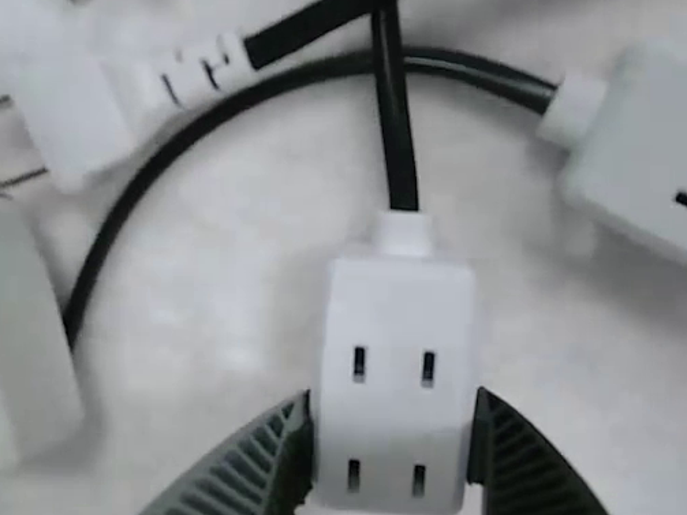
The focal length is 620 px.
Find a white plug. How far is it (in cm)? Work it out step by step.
Location: (394, 400)
Opposite edges: (381, 510), (414, 213)
Size in pixels = sqrt((414 - 381)**2 + (510 - 213)**2) = 299 px
Real size ~ 5.2 cm
Depth = focal length * real size / size in pixels = 620 * 5.2 / 299 = 10.8 cm
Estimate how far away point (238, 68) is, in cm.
9.7
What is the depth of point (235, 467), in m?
0.100
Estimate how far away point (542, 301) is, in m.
0.113
